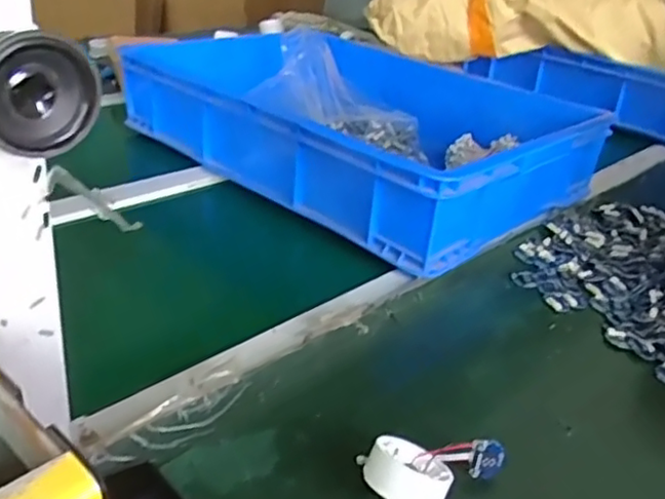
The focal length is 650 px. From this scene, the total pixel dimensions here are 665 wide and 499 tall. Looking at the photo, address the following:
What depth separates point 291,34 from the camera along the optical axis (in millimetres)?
979

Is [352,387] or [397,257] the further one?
[397,257]

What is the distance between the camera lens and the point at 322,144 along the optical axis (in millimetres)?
714

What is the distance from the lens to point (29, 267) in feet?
1.13

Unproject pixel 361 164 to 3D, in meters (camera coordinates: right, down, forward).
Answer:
(0.031, -0.089, 0.681)

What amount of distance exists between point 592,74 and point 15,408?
3.952ft

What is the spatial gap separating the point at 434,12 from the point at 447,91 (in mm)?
305

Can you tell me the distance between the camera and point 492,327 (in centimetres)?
62.5

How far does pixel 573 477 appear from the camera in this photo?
0.47 m

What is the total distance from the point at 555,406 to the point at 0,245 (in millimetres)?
427

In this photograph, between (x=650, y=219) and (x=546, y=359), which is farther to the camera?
(x=650, y=219)

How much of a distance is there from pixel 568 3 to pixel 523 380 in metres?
0.91

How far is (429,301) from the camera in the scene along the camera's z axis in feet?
2.10

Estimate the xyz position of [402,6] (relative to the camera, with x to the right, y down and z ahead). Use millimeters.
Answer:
(135, -465, 1245)

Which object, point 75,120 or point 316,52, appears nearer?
point 75,120

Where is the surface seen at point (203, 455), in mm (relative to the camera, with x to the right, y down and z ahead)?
(-89, 141, 447)

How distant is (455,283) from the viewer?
67.3cm

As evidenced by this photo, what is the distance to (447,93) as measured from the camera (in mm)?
1008

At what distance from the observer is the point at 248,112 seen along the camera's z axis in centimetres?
78.5

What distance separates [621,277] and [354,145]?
1.076 ft

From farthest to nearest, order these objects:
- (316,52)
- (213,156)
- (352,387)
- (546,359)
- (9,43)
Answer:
1. (316,52)
2. (213,156)
3. (546,359)
4. (352,387)
5. (9,43)

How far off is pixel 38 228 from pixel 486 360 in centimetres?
39.0

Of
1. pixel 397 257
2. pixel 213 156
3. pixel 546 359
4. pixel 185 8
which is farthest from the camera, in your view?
pixel 185 8
